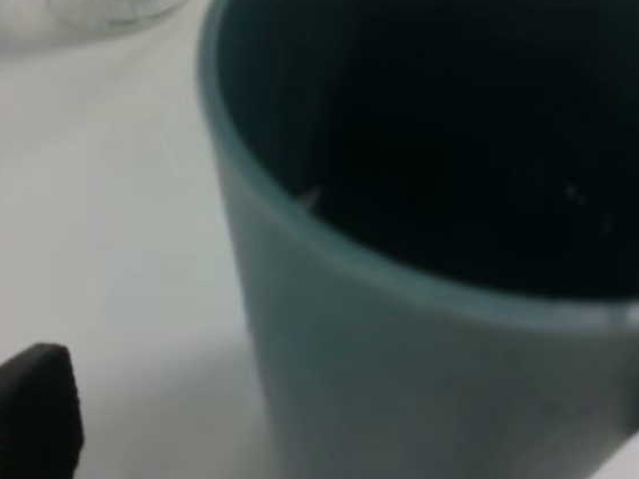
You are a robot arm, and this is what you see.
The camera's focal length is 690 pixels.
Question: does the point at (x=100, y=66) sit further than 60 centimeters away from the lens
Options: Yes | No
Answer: No

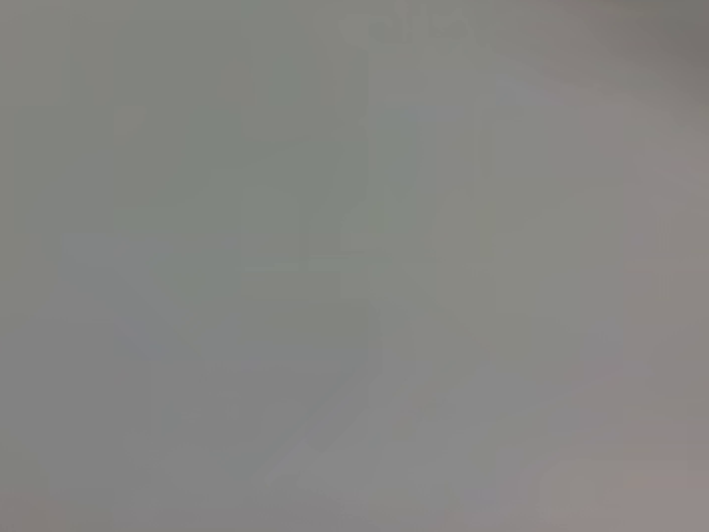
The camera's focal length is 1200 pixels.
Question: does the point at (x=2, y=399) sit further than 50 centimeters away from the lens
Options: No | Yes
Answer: No

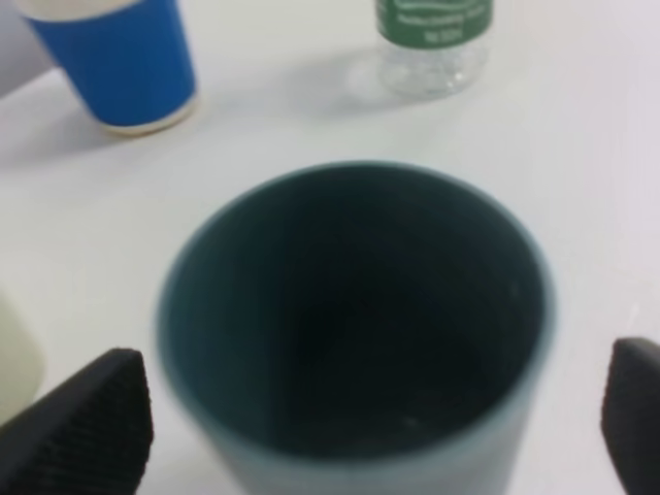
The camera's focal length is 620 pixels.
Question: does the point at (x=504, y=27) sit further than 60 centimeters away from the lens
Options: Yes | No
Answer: No

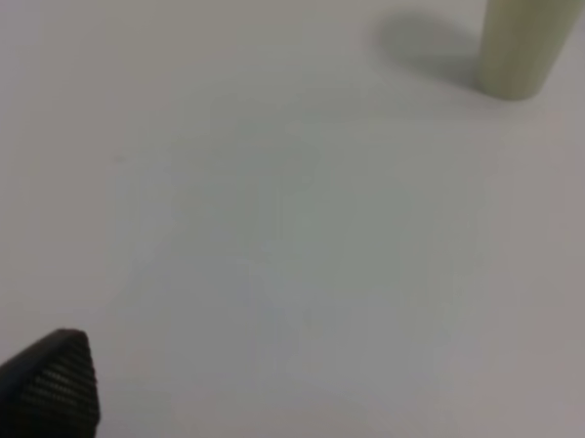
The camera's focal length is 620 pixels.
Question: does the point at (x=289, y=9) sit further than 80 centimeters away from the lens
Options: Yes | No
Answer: No

